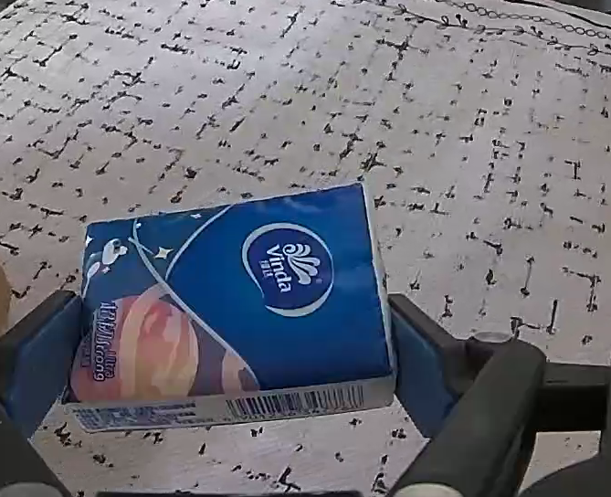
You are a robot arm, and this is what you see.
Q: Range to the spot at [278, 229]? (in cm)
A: About 13.9 cm
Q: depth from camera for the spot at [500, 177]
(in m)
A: About 0.433 m
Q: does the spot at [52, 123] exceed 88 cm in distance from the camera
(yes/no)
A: No
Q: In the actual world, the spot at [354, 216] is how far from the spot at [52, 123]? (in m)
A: About 0.387 m
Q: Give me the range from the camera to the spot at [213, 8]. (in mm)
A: About 576 mm
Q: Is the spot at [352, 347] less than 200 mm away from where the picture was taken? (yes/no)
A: Yes
